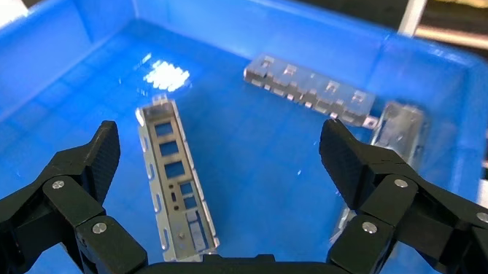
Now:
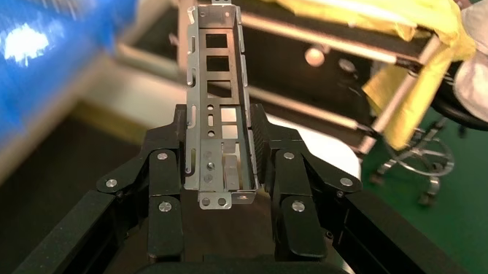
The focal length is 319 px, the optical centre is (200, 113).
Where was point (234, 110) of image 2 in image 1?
moved
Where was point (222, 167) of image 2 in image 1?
moved
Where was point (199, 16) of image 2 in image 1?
moved
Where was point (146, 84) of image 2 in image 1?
hidden
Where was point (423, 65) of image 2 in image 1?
out of view
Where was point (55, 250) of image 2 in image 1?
on the gripper
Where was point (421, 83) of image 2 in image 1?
out of view
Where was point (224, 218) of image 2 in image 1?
out of view
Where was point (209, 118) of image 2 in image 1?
moved
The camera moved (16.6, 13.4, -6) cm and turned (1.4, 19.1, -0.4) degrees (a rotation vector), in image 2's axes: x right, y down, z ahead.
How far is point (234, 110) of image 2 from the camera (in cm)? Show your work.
In image 1: it moved, so can't triangulate
Depth by eye ≈ 16.0 cm
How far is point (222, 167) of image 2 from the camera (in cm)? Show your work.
In image 1: it moved, so can't triangulate
Depth by eye ≈ 14.3 cm
